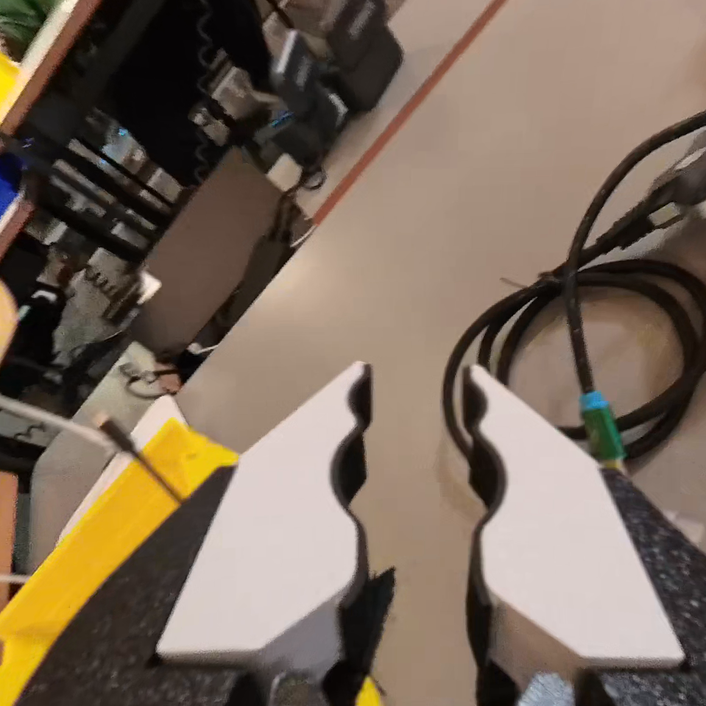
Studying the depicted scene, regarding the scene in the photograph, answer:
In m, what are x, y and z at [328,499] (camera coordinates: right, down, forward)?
(-0.004, 0.026, 0.085)

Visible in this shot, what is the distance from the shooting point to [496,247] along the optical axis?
344 millimetres

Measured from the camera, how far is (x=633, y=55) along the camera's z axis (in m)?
0.340

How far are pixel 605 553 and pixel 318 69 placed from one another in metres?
0.573

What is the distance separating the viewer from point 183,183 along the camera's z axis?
2.116 metres

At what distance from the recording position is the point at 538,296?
0.287 meters

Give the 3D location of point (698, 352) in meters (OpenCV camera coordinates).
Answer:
(0.160, 0.000, 0.209)

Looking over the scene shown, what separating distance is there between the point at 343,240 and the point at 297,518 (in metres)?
0.416

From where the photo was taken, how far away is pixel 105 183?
1.919 m

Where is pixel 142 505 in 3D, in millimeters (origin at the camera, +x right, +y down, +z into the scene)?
(-137, 105, 337)

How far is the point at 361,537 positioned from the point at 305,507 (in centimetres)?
1.2

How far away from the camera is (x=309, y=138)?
556 millimetres

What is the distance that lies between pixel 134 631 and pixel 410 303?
32.9 cm

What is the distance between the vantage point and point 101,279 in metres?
1.871

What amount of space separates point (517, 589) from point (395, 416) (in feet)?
0.887

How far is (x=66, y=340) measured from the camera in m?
3.375

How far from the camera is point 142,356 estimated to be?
661mm
